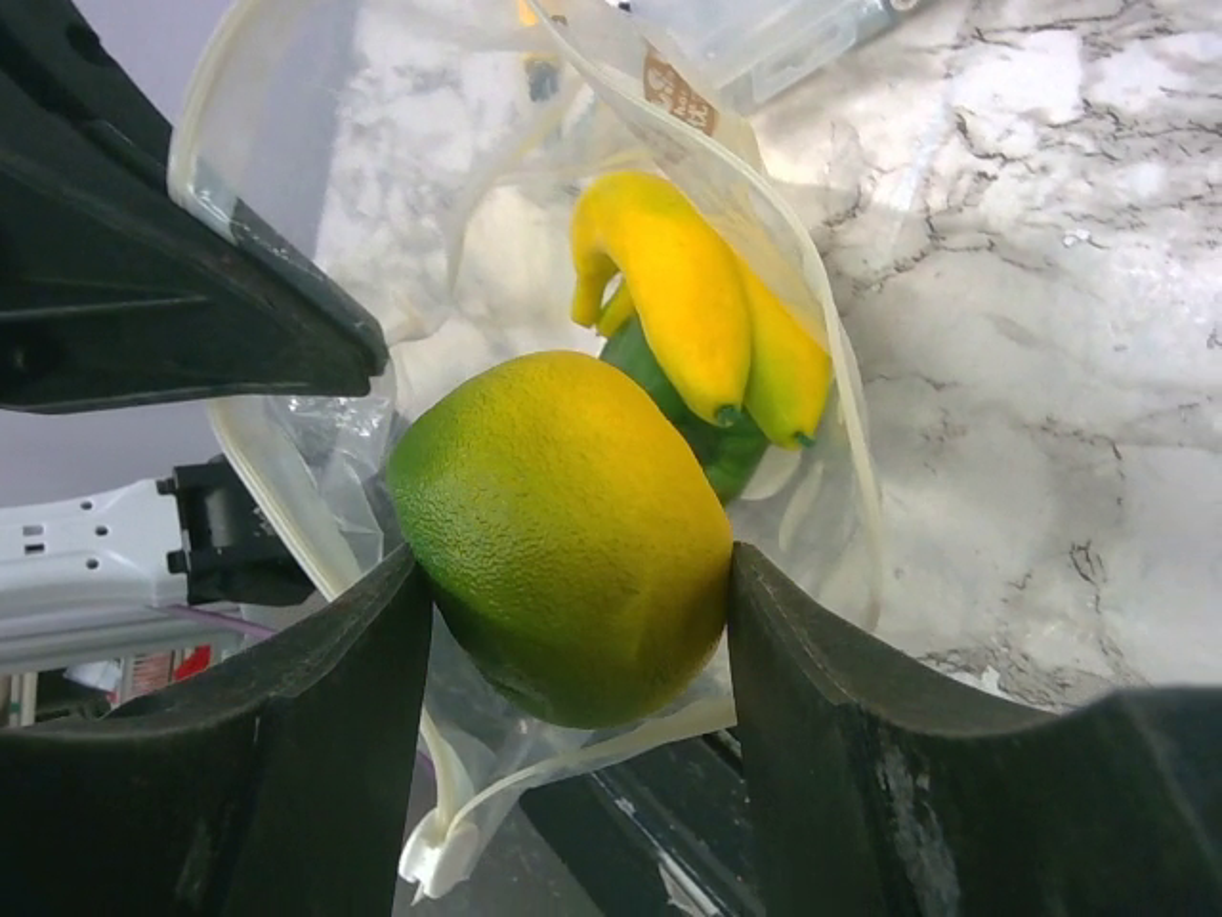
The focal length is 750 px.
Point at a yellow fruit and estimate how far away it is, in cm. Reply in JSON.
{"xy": [566, 526], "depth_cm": 12.5}
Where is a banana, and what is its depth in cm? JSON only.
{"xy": [638, 228], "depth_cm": 24.9}
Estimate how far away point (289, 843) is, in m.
0.07
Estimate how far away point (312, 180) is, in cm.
62.8
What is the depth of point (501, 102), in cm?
44.8
